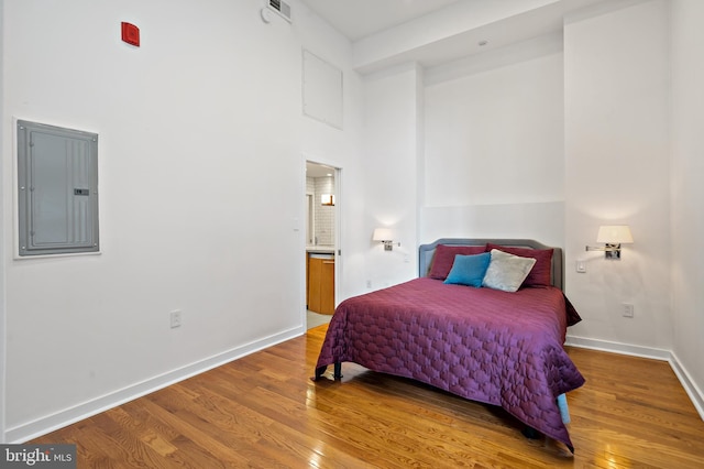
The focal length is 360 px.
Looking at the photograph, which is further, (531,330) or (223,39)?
(223,39)

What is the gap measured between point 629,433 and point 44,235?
3.63 m

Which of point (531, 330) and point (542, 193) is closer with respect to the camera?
point (531, 330)

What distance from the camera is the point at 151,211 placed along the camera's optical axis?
2.68 metres

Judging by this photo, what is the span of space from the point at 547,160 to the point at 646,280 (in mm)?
1533

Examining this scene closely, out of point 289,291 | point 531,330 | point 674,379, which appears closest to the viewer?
point 531,330

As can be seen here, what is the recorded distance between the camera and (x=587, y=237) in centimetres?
351

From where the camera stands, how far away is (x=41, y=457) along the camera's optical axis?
1.91 metres

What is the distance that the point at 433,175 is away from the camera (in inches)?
189

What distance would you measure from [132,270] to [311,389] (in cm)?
155

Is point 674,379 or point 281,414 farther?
point 674,379

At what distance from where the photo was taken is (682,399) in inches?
97.2

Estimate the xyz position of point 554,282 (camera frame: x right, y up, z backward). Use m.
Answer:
(2.11, -0.50, -3.76)

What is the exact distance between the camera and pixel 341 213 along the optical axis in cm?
469

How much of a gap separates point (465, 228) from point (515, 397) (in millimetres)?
2635

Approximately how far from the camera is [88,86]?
7.68 feet

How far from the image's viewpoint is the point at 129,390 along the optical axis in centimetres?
253

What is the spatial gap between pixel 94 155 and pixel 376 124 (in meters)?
3.46

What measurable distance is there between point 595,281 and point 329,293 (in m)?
3.04

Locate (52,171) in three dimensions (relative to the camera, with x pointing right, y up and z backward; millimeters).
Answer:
(-1806, 381, -2172)

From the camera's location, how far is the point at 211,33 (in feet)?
10.1

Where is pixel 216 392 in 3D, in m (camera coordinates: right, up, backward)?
(-1.00, -1.16, -2.64)

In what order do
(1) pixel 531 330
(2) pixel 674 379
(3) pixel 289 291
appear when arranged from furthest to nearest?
1. (3) pixel 289 291
2. (2) pixel 674 379
3. (1) pixel 531 330
